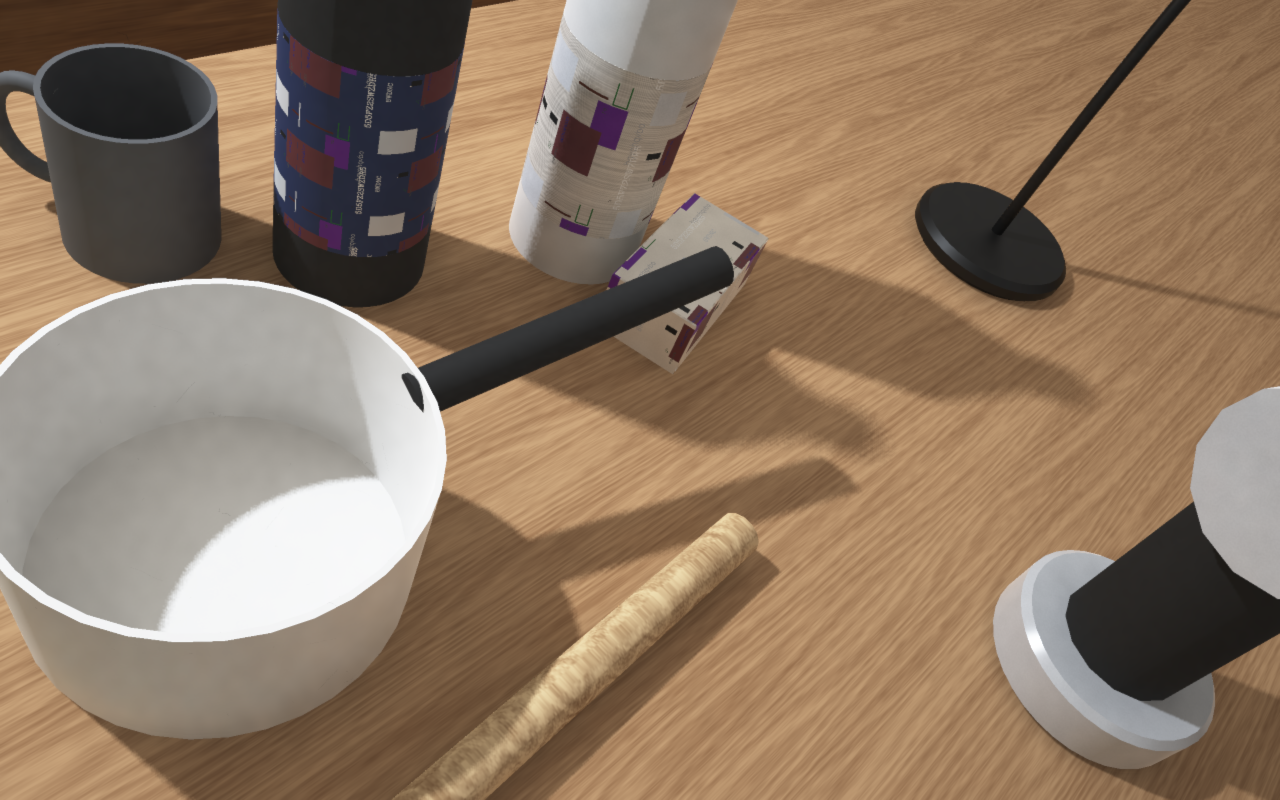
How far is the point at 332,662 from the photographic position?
1.249 ft

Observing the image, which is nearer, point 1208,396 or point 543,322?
point 543,322

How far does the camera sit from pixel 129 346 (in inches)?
16.45

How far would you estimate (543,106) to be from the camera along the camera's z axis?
0.56 m

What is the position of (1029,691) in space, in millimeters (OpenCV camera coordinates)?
(207, 155, 510)

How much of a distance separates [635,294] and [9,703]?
309 millimetres

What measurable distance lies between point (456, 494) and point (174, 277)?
0.20 m

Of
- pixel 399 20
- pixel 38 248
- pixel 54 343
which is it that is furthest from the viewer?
pixel 38 248

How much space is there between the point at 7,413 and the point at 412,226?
0.22 m

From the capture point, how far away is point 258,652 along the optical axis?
337 millimetres

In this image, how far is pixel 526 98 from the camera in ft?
2.43

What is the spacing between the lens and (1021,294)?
0.75 m

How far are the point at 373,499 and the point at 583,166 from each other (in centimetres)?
22.5

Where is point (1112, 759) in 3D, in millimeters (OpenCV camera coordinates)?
(246, 187, 500)

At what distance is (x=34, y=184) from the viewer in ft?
1.78

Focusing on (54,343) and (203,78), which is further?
(203,78)

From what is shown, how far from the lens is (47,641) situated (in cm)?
34.1
